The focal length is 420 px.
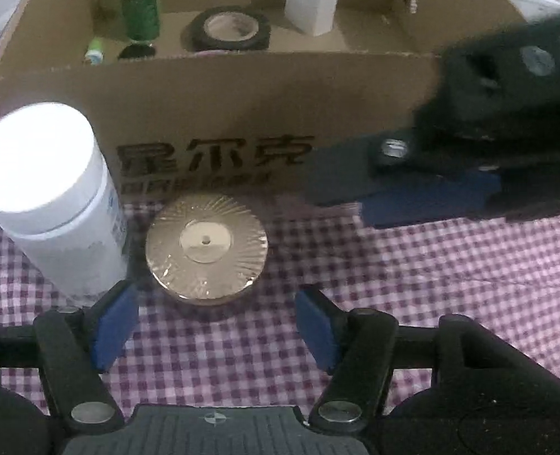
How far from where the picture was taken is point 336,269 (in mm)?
230

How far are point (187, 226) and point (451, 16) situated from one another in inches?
10.16

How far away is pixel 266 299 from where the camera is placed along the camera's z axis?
0.217 m

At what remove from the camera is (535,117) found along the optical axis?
6.9cm

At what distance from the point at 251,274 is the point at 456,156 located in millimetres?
110

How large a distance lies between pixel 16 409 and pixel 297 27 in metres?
0.352

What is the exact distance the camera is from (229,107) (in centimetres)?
17.8

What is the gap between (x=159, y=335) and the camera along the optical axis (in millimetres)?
200

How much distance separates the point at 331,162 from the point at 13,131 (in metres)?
0.114

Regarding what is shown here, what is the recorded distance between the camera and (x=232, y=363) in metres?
0.199

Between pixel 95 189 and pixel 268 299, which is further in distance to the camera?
pixel 268 299

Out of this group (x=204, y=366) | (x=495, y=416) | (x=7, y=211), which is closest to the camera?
(x=495, y=416)

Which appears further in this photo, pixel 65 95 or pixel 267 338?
pixel 267 338

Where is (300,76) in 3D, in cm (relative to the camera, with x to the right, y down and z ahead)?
(1.0, -6.3, 16.8)

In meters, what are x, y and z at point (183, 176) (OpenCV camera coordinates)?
(-0.051, -0.027, 0.218)

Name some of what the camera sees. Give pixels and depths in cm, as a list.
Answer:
- gold round tin [206, 247]: 18.3 cm
- cardboard box [216, 116]: 18.2 cm
- white screw-cap bottle [49, 197]: 12.0 cm
- pink-checked cloth [439, 272]: 23.5 cm

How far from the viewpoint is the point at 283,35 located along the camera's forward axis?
329mm

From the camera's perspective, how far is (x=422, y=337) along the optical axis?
0.310 feet
